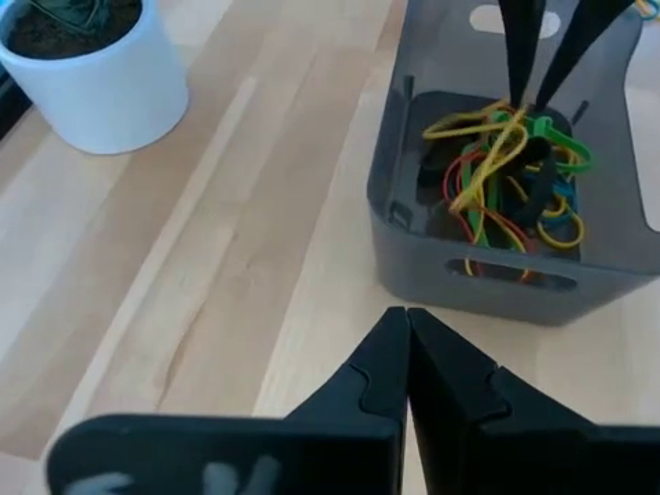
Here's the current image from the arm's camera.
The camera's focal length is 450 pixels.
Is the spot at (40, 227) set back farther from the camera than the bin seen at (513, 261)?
Yep.
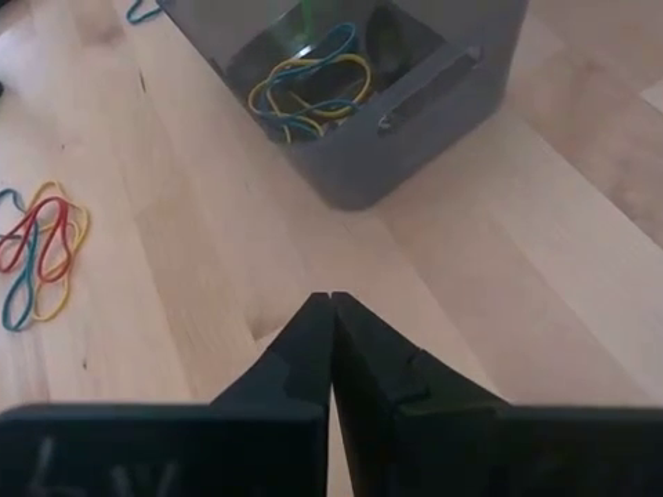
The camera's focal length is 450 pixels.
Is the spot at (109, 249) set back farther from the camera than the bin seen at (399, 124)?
Yep.
